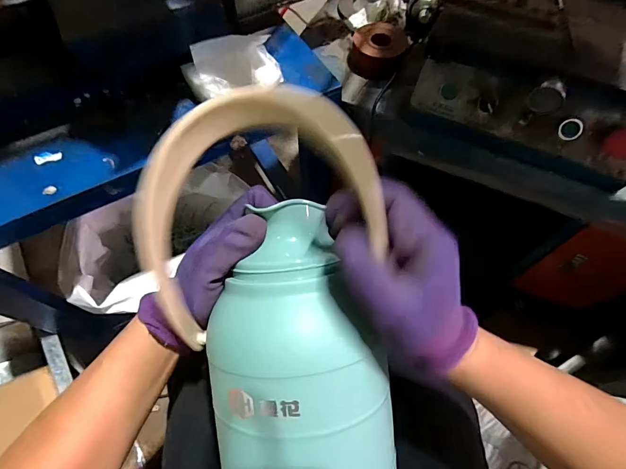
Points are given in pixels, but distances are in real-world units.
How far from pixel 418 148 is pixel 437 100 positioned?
3.85 inches

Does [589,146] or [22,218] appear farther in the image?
[589,146]

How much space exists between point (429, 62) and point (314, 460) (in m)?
0.548

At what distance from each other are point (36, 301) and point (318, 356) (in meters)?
0.628

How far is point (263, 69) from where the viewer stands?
529mm

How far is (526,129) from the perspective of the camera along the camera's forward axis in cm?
54.8

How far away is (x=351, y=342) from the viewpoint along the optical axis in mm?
251

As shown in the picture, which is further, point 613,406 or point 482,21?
point 482,21

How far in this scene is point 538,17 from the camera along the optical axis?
48.5 cm

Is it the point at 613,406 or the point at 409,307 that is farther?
the point at 613,406

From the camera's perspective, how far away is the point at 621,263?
2.547 feet

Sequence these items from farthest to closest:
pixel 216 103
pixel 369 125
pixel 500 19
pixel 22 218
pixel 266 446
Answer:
pixel 369 125 > pixel 500 19 > pixel 22 218 > pixel 266 446 > pixel 216 103

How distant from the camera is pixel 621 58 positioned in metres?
0.457

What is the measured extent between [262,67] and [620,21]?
495 millimetres

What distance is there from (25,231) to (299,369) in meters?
0.428

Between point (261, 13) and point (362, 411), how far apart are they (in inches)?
23.41

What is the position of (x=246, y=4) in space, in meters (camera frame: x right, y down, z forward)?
(-0.104, -0.357, 0.556)

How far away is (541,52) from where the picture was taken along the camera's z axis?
47.3 centimetres

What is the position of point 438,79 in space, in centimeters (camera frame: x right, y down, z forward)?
(19.5, -24.3, 56.0)

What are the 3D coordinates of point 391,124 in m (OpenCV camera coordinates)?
(0.141, -0.198, 0.643)

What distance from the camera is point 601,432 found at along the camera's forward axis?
23.0 centimetres

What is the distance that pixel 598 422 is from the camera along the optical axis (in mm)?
235

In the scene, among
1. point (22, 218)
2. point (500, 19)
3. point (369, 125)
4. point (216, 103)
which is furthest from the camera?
point (369, 125)
